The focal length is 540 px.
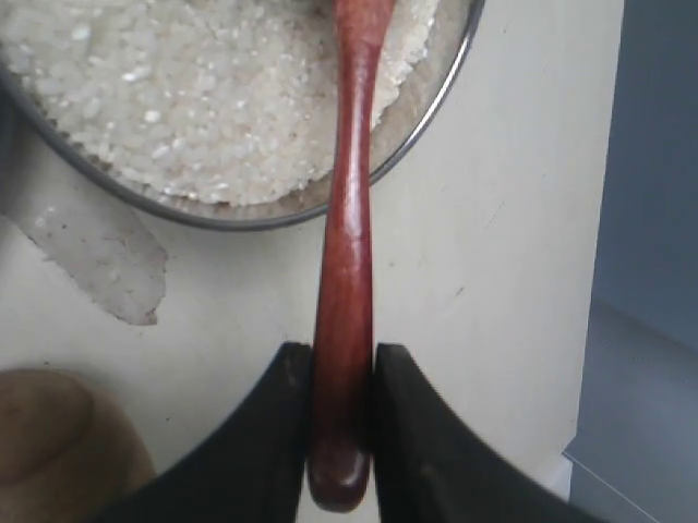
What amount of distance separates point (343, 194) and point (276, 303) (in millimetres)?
145

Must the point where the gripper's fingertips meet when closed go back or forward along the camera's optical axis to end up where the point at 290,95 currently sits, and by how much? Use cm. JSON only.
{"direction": "forward", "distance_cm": 3.1}

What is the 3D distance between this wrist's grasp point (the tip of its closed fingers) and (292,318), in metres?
0.15

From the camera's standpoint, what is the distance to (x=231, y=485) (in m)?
0.07

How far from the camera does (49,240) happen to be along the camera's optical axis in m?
0.17

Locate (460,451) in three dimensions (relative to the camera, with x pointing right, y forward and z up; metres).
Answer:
(0.016, 0.076, -0.030)

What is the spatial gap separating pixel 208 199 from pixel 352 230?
1.82 inches

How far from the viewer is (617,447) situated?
3.831 ft

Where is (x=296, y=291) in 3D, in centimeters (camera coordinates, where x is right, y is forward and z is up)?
(-2.5, 25.8, -2.5)

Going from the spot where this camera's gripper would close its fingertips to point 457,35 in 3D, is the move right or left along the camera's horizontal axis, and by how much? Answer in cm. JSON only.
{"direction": "right", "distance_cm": 3.5}

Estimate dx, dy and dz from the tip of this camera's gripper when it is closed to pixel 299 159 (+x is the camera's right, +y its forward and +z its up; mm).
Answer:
(-13, 34, 55)

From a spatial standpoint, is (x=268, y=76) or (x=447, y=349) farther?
(x=447, y=349)

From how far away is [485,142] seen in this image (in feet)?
1.03

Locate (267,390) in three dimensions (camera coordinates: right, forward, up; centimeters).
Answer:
(-1.4, 9.3, -2.6)

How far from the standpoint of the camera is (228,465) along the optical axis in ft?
0.23

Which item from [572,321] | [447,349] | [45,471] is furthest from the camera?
[572,321]

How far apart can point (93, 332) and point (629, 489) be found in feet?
4.49

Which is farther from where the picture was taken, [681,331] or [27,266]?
[681,331]

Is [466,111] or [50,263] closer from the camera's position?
[50,263]

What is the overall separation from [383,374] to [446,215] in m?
0.23

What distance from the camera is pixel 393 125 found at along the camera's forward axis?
171 mm

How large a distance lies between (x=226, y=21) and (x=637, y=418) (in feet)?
3.86

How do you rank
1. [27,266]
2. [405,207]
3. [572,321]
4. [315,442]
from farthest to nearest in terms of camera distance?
[572,321] > [405,207] > [27,266] > [315,442]

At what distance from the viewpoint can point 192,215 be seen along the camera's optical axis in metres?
0.13

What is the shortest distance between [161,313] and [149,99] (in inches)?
4.51

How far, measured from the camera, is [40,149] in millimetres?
162

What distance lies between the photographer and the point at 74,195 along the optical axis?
0.17m
